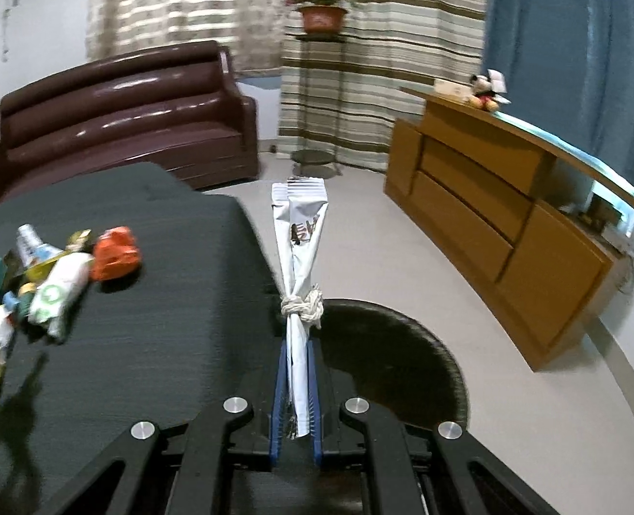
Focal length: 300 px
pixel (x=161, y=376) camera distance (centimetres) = 14.8
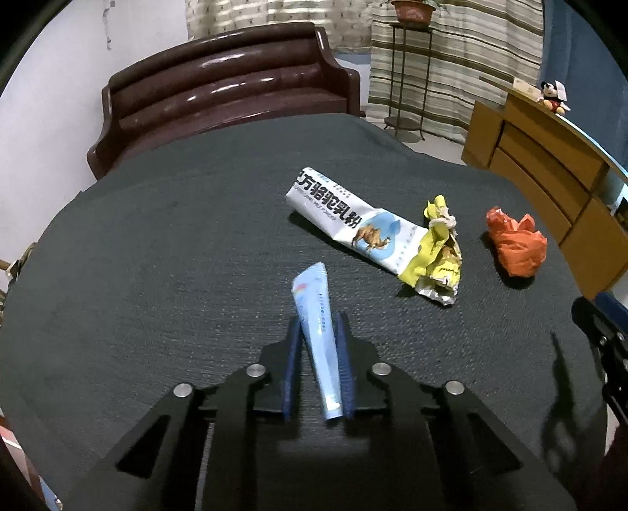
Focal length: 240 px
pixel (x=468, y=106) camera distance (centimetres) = 123.4
